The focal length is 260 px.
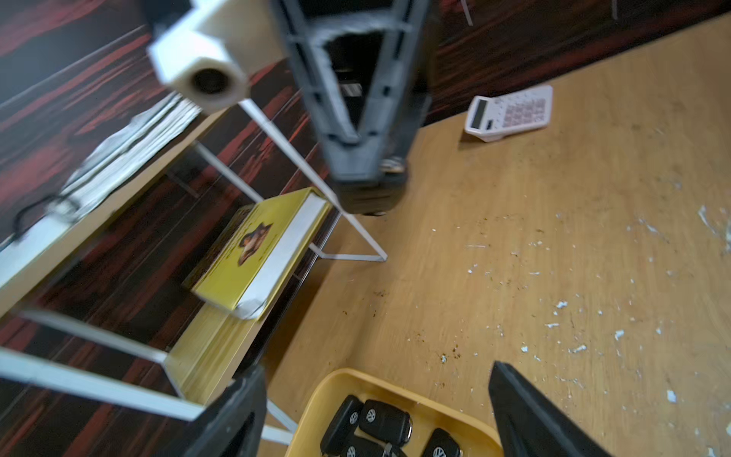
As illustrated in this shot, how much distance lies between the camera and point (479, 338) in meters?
0.304

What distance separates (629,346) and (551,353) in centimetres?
6.2

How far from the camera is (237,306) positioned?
279 millimetres

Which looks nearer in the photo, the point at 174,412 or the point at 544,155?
the point at 174,412

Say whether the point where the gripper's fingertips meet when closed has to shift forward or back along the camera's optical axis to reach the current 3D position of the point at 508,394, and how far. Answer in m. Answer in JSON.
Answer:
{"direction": "back", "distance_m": 0.019}

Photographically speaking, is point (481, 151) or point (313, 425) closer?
point (313, 425)

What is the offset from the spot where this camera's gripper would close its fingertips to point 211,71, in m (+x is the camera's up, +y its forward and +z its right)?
(0.125, 0.032, -0.081)

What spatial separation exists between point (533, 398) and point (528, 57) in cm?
66.8

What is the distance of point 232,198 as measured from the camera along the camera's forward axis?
0.525 m

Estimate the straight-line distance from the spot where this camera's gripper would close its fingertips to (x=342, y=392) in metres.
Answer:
0.262

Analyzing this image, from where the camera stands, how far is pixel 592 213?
12.56 inches

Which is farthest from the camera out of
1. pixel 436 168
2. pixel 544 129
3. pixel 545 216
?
pixel 436 168

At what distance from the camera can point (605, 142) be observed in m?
0.367

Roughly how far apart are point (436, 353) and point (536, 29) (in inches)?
23.50

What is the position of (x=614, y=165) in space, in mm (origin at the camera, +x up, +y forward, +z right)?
(83, 340, 319)

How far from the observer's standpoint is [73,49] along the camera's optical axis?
364 millimetres

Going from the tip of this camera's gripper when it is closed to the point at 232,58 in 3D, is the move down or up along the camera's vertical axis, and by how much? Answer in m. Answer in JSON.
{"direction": "up", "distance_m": 0.132}

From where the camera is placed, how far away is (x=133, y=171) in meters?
0.226

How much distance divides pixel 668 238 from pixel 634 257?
35 mm

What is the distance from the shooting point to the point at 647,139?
0.335 metres

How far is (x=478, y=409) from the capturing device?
264 mm

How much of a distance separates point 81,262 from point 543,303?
633 millimetres

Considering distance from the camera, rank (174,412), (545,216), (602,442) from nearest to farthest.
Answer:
(602,442)
(174,412)
(545,216)

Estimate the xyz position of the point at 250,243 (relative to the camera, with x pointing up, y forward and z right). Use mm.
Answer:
(-17, 354, -172)

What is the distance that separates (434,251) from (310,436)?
28.8 centimetres

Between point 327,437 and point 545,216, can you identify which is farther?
point 545,216

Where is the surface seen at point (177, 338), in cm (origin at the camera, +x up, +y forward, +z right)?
(-17.8, 45.4, -35.1)
